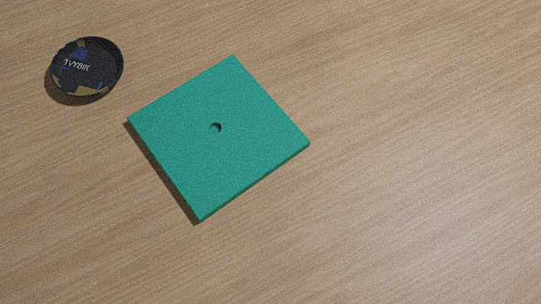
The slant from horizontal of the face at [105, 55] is 2 degrees.
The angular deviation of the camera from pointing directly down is 25 degrees.
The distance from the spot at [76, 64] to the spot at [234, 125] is 140mm.
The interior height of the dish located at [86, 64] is 10mm.
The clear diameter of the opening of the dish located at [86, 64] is 53mm.
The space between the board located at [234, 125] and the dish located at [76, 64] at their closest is 28mm.
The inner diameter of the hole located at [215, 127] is 9mm.
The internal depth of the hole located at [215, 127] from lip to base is 4mm.
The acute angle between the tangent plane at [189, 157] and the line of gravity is 90 degrees.
